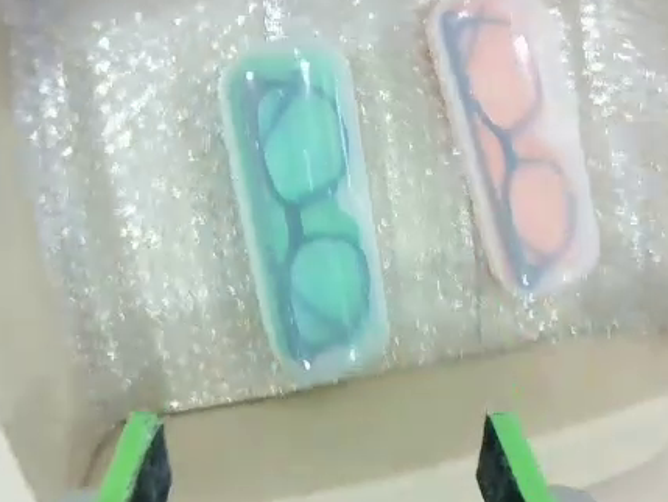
How far is pixel (594, 223) from where the picture was taken? Use m. Return JSON.
Answer: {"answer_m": 0.278}
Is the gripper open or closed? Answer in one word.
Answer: Open
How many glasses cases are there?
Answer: There are two glasses cases.
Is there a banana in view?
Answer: No, there is no banana in view.
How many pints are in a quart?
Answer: Two pints
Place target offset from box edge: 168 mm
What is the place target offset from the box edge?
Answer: 168 mm
Tell me the distance from the viewpoint to the pink case seen at (511, 142). Use m. Return JSON.
Answer: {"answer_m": 0.264}
